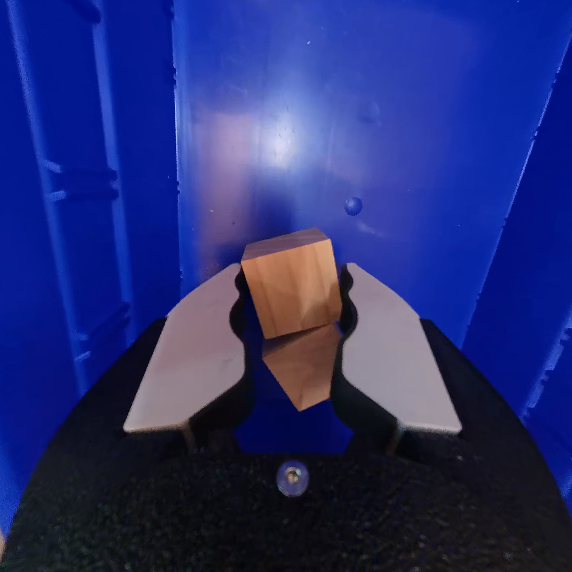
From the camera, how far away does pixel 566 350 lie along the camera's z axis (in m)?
0.124

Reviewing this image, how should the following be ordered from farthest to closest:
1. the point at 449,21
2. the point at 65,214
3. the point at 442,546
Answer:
the point at 449,21 > the point at 65,214 > the point at 442,546

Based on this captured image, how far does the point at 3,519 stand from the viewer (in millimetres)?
71

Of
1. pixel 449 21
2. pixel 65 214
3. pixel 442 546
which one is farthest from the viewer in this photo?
pixel 449 21

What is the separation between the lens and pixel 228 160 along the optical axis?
0.452 feet

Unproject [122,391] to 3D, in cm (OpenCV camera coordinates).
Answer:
(-4.0, 2.6, 6.9)

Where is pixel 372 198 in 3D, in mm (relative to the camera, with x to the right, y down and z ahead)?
(48, -48, 148)

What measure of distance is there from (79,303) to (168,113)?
0.092m

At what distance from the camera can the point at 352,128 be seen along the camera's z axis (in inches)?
5.36

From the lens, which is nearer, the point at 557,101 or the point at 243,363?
the point at 243,363

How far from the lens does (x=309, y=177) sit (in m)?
0.143

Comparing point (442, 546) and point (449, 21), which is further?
point (449, 21)

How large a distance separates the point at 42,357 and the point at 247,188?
0.350 feet

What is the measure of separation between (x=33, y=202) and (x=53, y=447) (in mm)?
55

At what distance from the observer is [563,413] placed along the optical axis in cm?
12.4

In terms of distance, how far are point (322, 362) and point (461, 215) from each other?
115mm

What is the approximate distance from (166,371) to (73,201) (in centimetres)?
5.3

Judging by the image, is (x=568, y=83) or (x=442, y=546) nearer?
(x=442, y=546)

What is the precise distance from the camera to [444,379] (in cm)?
7.0

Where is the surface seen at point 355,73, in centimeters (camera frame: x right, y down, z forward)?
(3.3, -9.9, 12.9)

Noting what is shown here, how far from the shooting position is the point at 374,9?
12.1cm

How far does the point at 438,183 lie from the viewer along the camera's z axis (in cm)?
14.7

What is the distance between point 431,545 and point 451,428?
25 mm
